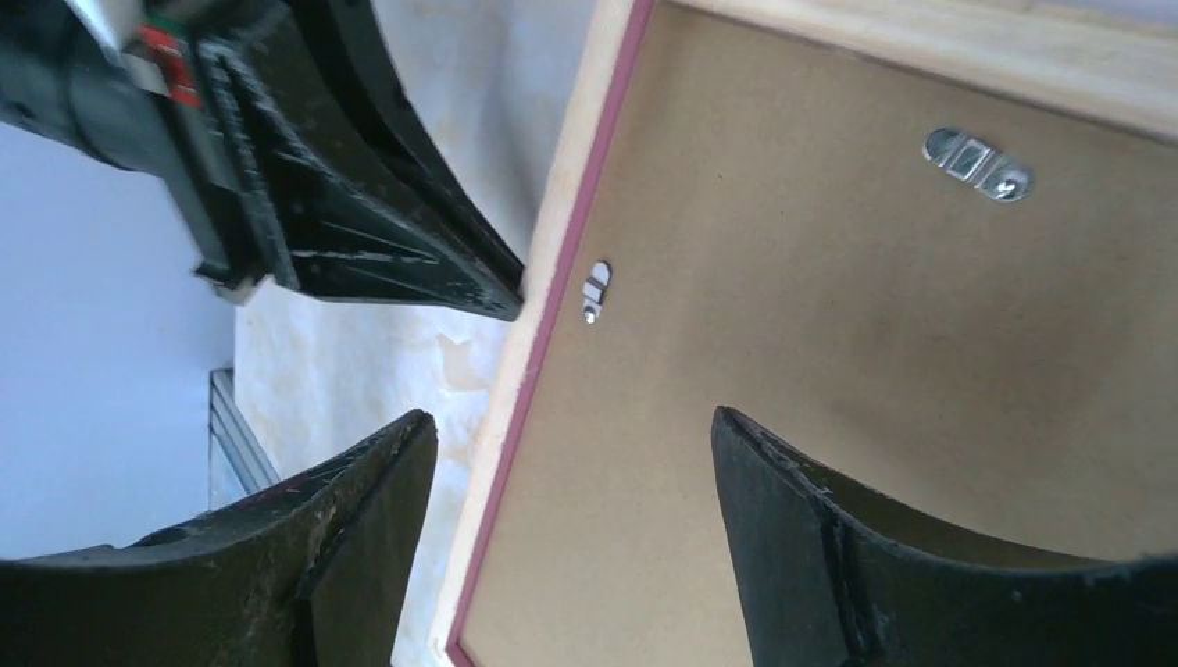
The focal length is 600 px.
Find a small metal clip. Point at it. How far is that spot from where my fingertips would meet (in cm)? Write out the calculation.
Where the fingertips would meet: at (573, 420), depth ≈ 14.9 cm
Small metal clip: at (959, 153), depth ≈ 13.0 cm
Forward = object depth − fingertip depth = 13.0 − 14.9 = -1.9 cm
Right of the fingertips ≈ 8.5 cm
Down from the fingertips ≈ -6.1 cm
Distance = √(forward² + right² + down²) = √((-1.9)² + 8.5² + (-6.1)²) = 10.6 cm
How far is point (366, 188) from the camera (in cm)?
17.7
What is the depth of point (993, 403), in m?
0.13
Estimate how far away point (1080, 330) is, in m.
0.12
